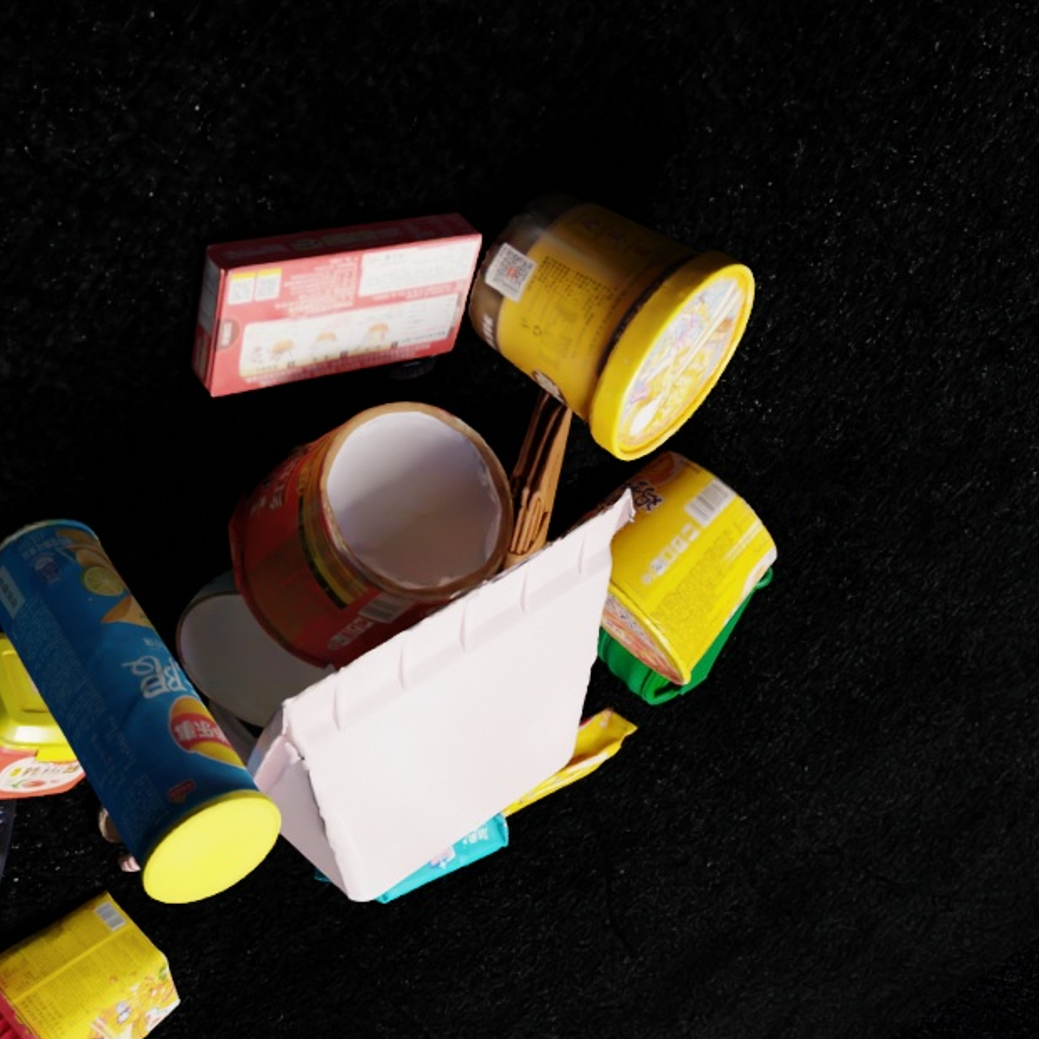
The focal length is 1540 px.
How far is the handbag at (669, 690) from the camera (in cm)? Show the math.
Opposite edges: (598, 643), (772, 581)
Real span ≈ 14.5 cm
Span in the image = sqrt((772 - 598)^2 + (643 - 581)^2) = 185 px
Depth = focal length * real span / span in the image = 1540 * 14.5 / 185 = 120.7 cm
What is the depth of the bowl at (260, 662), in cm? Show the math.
Opposite edges: (194, 595), (295, 695)
Real span ≈ 8.4 cm
Span in the image = sqrt((295 - 194)^2 + (695 - 595)^2) = 142 px
Depth = focal length * real span / span in the image = 1540 * 8.4 / 142 = 91.1 cm
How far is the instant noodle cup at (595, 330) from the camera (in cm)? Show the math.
Opposite edges: (502, 231), (713, 389)
Real span ≈ 14.2 cm
Span in the image = sqrt((713 - 502)^2 + (389 - 231)^2) = 264 px
Depth = focal length * real span / span in the image = 1540 * 14.2 / 264 = 82.8 cm
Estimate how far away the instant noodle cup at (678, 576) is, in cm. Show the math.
Opposite edges: (728, 486), (611, 670)
Real span ≈ 15.1 cm
Span in the image = sqrt((728 - 611)^2 + (670 - 486)^2) = 218 px
Depth = focal length * real span / span in the image = 1540 * 15.1 / 218 = 106.7 cm
